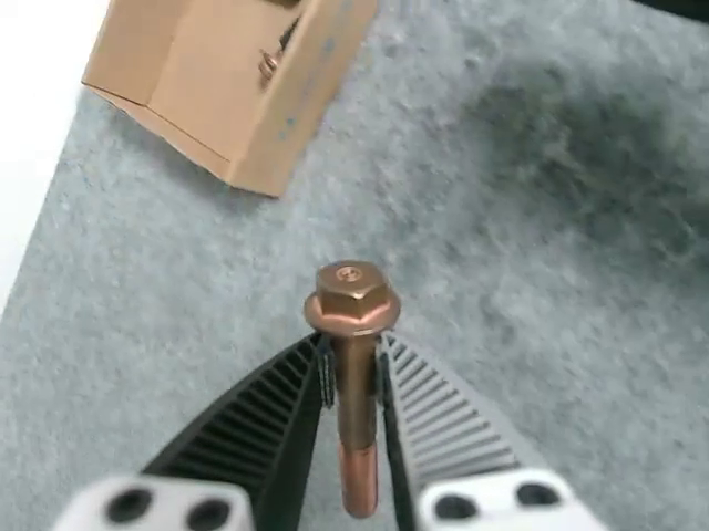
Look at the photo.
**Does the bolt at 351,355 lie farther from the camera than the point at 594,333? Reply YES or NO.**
NO.

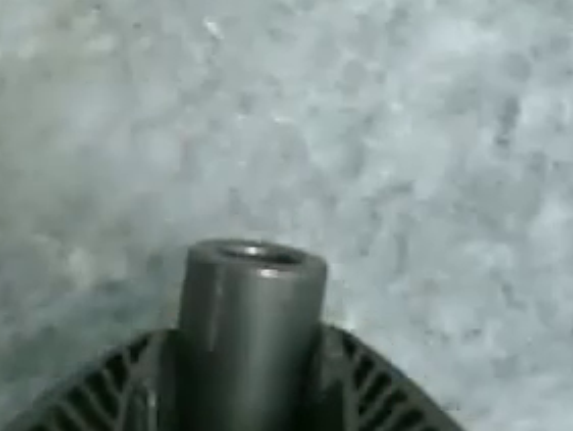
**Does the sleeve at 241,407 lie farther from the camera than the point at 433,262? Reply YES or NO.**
NO.

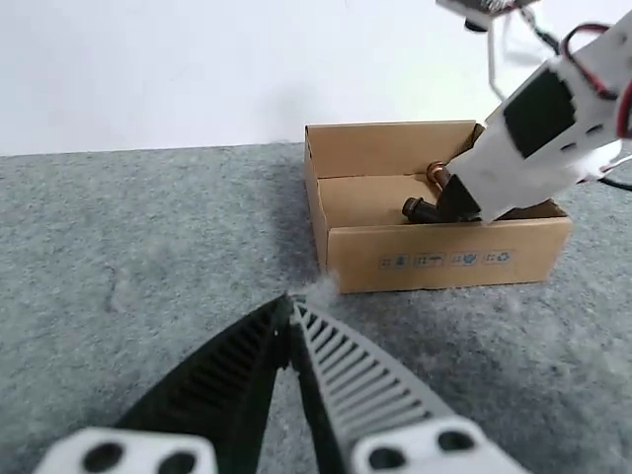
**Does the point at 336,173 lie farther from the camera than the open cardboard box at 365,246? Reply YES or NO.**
YES.

